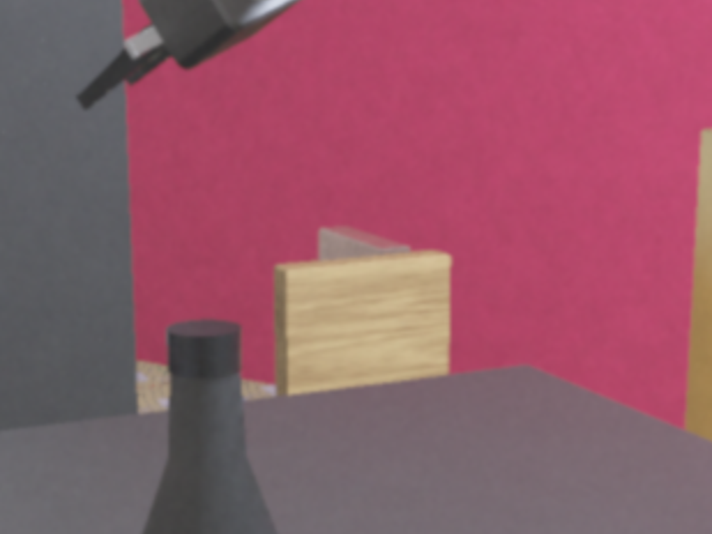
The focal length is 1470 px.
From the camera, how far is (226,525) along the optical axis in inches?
22.44

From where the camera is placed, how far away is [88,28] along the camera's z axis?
194.9 cm

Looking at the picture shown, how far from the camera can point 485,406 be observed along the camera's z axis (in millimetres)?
1293

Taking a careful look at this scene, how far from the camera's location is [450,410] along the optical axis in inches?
50.36

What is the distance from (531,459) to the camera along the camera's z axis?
114.9 centimetres

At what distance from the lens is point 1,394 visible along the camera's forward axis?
1.977 m

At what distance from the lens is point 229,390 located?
1.875 feet

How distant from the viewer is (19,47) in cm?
191.2
